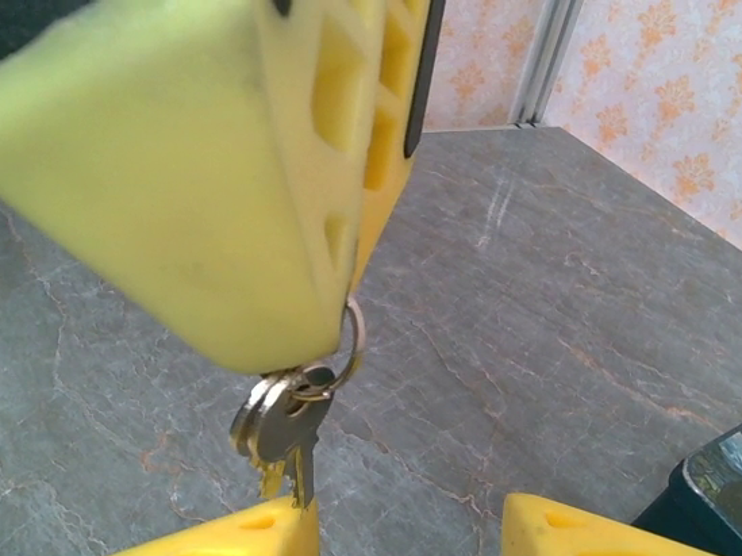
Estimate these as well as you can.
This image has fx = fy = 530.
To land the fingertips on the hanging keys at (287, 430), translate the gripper 2cm left, 3cm up and 1cm back.
